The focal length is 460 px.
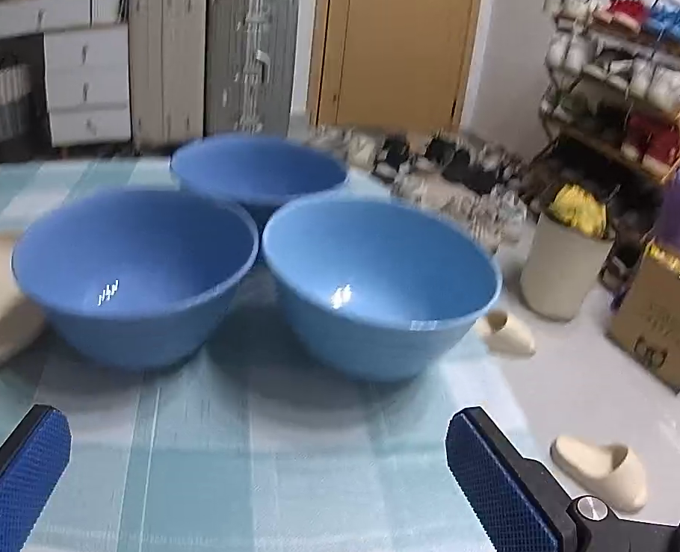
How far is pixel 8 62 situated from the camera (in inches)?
62.03

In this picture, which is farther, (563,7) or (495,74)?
(495,74)

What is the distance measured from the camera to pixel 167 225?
1.136ft

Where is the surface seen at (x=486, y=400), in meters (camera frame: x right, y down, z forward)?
(0.115, 0.093, 0.330)

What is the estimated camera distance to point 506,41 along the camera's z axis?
2.148 metres

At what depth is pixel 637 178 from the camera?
1432mm

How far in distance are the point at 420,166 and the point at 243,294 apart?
170.2 centimetres

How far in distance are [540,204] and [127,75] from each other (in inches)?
69.05

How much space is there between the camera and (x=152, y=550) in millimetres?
192

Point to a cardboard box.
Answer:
(671,312)

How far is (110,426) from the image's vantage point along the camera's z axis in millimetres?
250

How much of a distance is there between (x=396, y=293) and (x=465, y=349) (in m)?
0.076

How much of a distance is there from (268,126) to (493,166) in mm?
1006

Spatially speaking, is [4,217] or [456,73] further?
[456,73]

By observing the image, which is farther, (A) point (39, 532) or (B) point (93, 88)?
(B) point (93, 88)

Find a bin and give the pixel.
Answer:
(566, 267)

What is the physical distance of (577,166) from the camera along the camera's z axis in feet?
5.473

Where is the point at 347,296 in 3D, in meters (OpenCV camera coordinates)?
(0.006, 0.017, 0.386)

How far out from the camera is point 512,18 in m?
2.058
